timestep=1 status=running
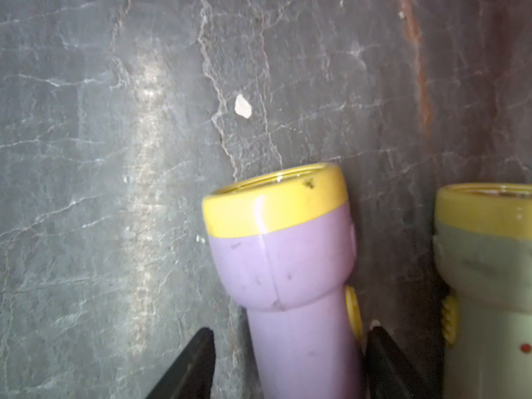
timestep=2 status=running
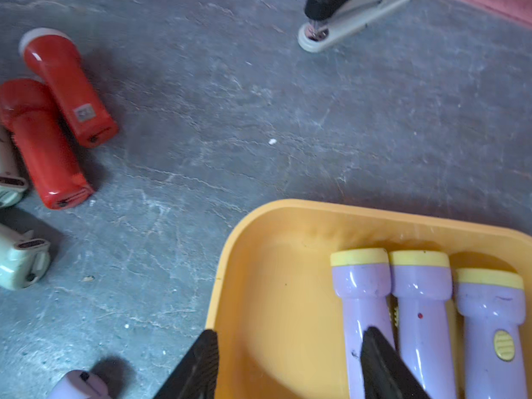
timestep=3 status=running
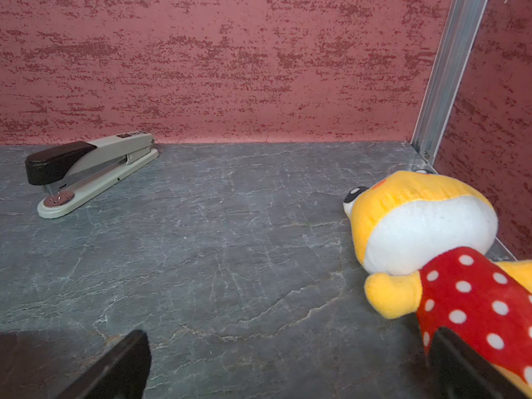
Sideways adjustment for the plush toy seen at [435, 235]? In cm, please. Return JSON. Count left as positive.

{"left_cm": -10.7}

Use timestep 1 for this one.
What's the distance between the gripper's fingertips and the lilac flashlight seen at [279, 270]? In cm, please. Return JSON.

{"answer_cm": 3.6}

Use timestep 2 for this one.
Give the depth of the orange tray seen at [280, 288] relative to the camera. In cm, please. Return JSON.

{"answer_cm": 24.8}

